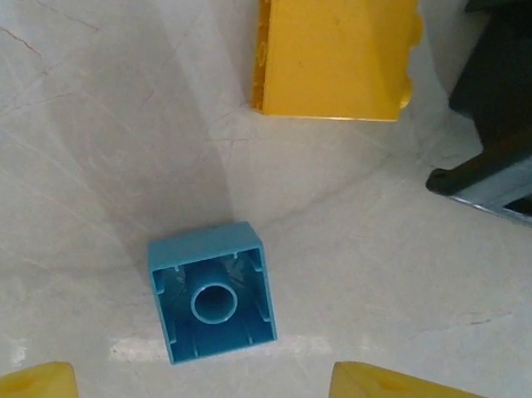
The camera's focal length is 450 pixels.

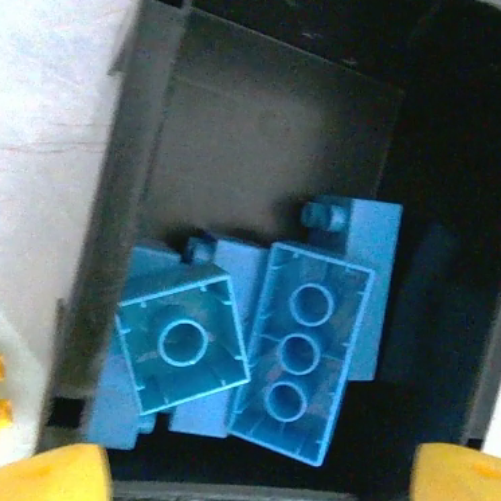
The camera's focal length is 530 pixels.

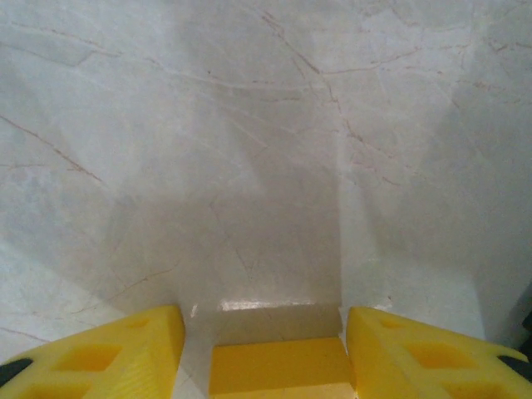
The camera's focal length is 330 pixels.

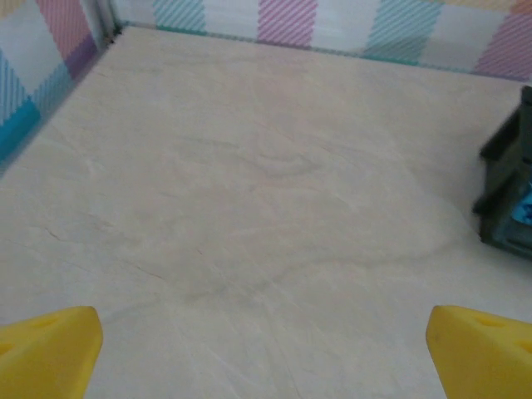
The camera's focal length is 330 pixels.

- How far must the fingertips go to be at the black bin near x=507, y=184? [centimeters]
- 30.9 cm
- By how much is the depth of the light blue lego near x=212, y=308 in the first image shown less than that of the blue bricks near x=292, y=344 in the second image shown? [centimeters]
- 4.1 cm
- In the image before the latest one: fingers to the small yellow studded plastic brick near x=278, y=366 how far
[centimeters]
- 1.2 cm
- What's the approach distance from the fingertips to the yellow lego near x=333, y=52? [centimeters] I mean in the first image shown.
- 5.4 cm
